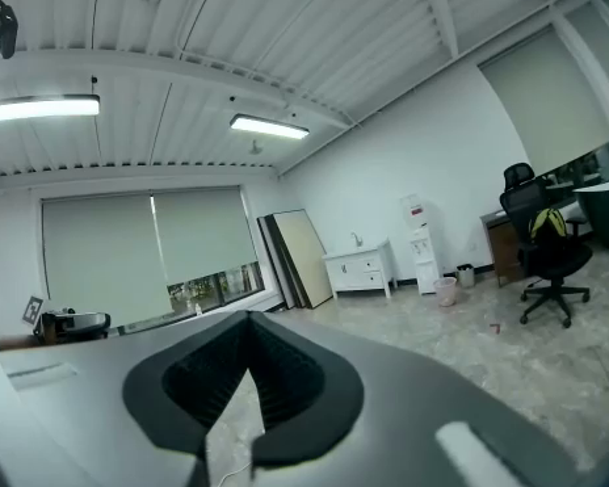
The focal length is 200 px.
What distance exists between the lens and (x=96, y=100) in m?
0.704

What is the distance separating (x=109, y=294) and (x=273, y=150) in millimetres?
3737

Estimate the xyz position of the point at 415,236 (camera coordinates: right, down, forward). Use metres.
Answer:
(1.504, -0.059, 2.655)

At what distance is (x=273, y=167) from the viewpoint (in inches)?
170.79

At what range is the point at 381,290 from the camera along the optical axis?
3474mm

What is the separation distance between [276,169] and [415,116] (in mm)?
2986

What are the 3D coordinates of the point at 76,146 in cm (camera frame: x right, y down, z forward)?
(-261.9, -108.8, 117.6)

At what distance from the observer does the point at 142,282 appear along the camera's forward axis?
235.0cm

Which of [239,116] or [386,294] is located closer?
[239,116]

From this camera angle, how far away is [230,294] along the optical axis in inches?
135.73

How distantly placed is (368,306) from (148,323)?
3.293 m

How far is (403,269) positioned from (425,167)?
1.615 m

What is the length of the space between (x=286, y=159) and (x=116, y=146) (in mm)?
3253

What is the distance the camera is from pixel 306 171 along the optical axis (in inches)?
160.37

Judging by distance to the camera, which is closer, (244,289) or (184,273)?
(184,273)

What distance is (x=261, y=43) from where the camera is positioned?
122.6 centimetres

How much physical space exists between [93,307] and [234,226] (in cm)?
276.8

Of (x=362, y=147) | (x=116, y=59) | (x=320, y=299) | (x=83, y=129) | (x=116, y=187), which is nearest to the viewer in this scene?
(x=116, y=59)

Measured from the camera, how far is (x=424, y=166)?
2724 millimetres

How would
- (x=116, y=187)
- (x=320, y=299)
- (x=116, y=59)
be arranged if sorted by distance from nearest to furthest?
(x=116, y=59) < (x=116, y=187) < (x=320, y=299)

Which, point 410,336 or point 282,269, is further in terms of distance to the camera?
point 282,269

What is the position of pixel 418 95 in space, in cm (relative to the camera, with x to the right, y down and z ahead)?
(183.8, -210.3, 243.1)

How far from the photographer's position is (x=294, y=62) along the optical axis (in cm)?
158.5
